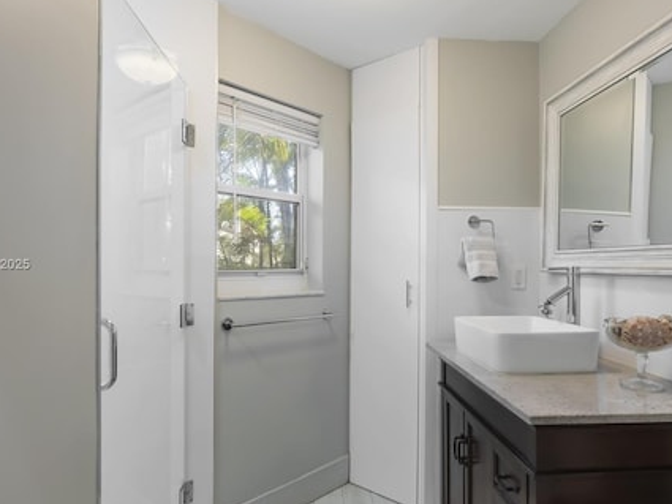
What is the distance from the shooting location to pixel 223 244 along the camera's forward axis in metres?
2.15

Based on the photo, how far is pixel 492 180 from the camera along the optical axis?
2.28 m

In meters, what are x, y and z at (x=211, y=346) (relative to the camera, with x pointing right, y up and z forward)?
(-0.54, -0.41, 1.93)

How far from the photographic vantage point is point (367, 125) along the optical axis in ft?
8.31

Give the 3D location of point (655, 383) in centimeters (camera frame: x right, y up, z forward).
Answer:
(96, -39, 134)

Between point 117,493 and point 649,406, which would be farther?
point 117,493

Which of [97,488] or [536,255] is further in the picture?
[536,255]

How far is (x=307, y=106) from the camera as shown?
2.39m

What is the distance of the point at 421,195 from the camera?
7.51 ft

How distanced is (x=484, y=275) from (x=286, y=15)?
4.95 feet

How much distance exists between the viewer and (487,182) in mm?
2276

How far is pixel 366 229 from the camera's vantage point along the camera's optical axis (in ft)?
8.21

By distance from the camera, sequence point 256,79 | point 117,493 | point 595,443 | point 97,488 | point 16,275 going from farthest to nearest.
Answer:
point 256,79 > point 117,493 > point 595,443 > point 97,488 > point 16,275

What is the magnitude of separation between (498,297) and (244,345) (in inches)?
50.5

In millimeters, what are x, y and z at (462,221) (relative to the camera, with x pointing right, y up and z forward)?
(635, 149, 2255)

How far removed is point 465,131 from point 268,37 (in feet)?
3.54

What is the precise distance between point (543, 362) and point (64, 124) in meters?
1.46

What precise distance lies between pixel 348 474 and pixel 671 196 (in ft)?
6.79

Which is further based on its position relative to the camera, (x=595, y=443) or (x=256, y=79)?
(x=256, y=79)

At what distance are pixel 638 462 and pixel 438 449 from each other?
1217mm

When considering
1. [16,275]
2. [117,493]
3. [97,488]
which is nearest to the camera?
[16,275]

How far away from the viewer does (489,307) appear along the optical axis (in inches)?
88.9

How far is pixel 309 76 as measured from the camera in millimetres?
2402
